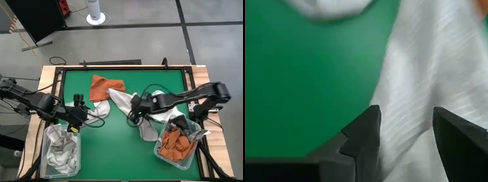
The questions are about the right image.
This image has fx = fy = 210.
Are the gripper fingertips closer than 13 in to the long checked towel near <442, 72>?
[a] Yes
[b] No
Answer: [a] Yes
